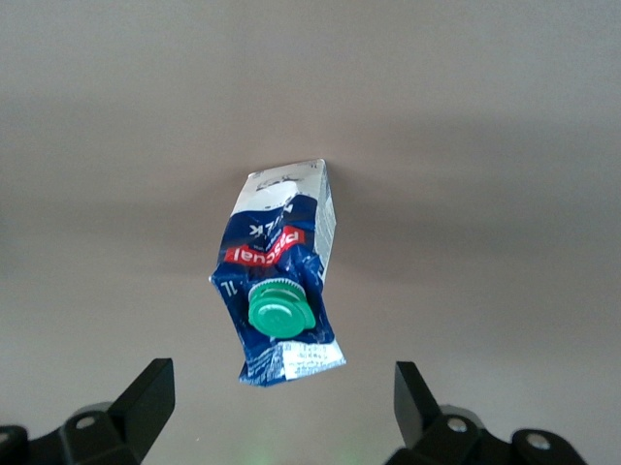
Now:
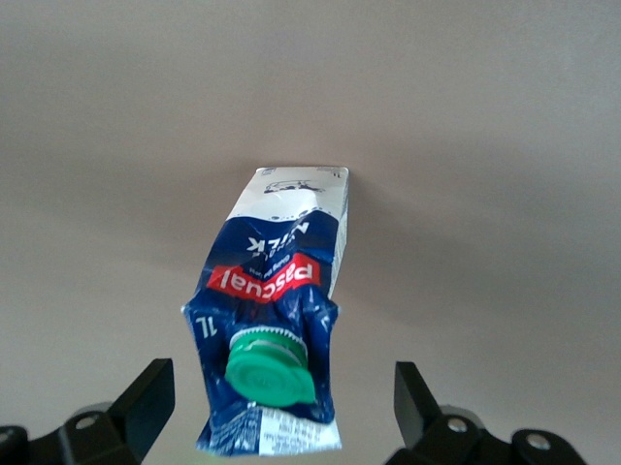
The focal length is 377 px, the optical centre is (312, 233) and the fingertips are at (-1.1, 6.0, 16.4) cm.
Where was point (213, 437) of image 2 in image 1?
[249, 369]
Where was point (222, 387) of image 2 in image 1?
[249, 330]
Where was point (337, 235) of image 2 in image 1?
[316, 210]
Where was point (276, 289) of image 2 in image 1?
[275, 255]
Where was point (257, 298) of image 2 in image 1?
[263, 264]
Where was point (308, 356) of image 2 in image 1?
[305, 294]
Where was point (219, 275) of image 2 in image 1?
[232, 252]
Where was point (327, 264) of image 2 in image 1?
[310, 231]
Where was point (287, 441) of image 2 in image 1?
[304, 364]
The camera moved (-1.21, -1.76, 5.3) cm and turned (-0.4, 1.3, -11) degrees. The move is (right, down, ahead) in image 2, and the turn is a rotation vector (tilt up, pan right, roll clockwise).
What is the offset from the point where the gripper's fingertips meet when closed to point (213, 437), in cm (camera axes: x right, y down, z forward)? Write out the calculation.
Same point in image 1: (249, 369)
Lens distortion: small
Corrected for the turn = (249, 369) rotated by (0.4, -1.3, 11) degrees = (216, 351)
Disparity in y = 351 - 437 = -86 px
Pixels from centre = 351 - 233 = 118 px
Depth = (focal length × move down - pixels from centre × move ahead) / disparity = (377 × (-1.76) - 118 × 5.3) / (-86) = (-663.52 - 625.4) / (-86) = -1288.92 / (-86) = 15.0 cm
Right of the camera = (x - centre x) × depth / focal length = (213 - 312) × 15.0 / 377 = -3.9 cm
Down from the camera = (y - centre y) × depth / focal length = (437 - 233) × 15.0 / 377 = 8.1 cm
Offset = (right, down, depth) - fingertips = (-3.9, 8.1, 15.0) - (-1.1, 6.0, 16.4) = (-2.8, 2.1, -1.4) cm
Between the fingers? no
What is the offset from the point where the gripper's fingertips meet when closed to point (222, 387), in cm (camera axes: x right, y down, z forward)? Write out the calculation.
Same point in image 1: (249, 330)
Lens distortion: small
Corrected for the turn = (249, 330) rotated by (0.4, -1.3, 11) degrees = (223, 313)
Disparity in y = 313 - 387 = -74 px
Pixels from centre = 313 - 233 = 80 px
Depth = (focal length × move down - pixels from centre × move ahead) / disparity = (377 × (-1.76) - 80 × 5.3) / (-74) = (-663.52 - 424) / (-74) = -1087.52 / (-74) = 14.7 cm
Right of the camera = (x - centre x) × depth / focal length = (222 - 312) × 14.7 / 377 = -3.5 cm
Down from the camera = (y - centre y) × depth / focal length = (387 - 233) × 14.7 / 377 = 6.0 cm
Offset = (right, down, depth) - fingertips = (-3.5, 6.0, 14.7) - (-1.1, 6.0, 16.4) = (-2.4, 0.0, -1.7) cm
Between the fingers? maybe
